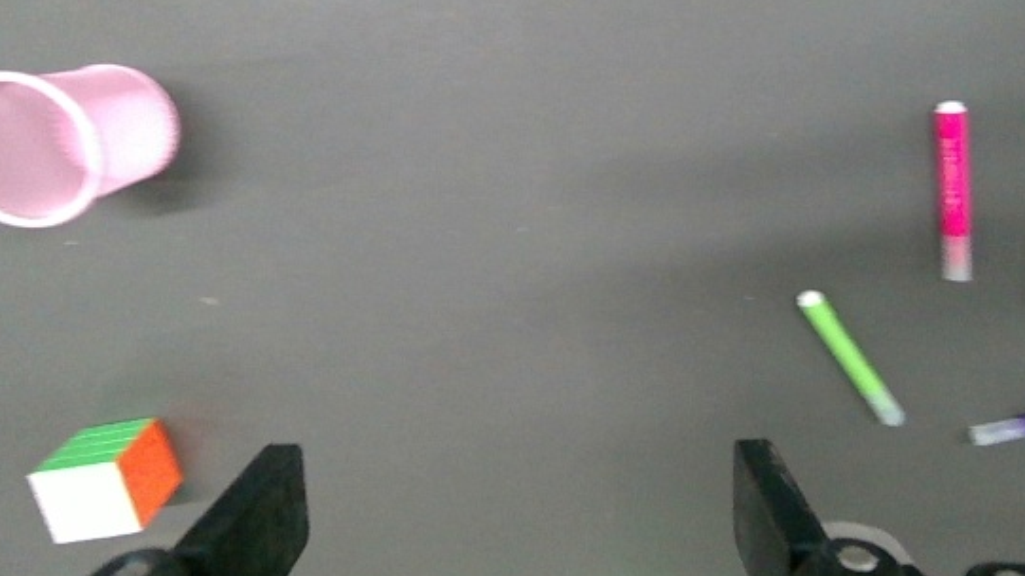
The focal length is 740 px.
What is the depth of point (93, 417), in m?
0.565
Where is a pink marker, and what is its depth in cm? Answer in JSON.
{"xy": [952, 186], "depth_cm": 51.5}
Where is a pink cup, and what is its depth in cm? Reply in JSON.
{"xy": [61, 143], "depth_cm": 47.9}
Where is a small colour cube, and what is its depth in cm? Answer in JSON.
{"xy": [103, 478], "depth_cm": 51.6}
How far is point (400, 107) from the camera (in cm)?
50.1
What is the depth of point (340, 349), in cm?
55.1
